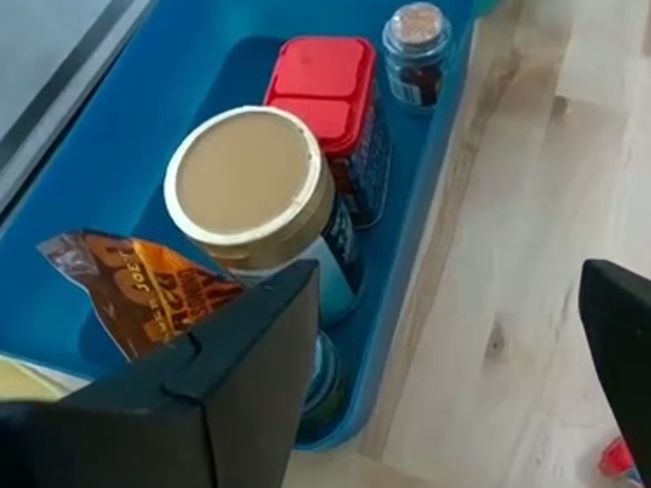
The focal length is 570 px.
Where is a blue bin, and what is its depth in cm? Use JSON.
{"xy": [154, 91], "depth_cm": 33.8}
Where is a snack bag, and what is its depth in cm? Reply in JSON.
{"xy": [138, 283], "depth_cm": 20.7}
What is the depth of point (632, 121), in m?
0.327
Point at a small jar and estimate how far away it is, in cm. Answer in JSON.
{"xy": [415, 47], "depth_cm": 30.0}
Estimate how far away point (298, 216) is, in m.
0.198
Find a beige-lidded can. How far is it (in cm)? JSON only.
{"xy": [246, 185], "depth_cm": 20.6}
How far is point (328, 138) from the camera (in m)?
0.244
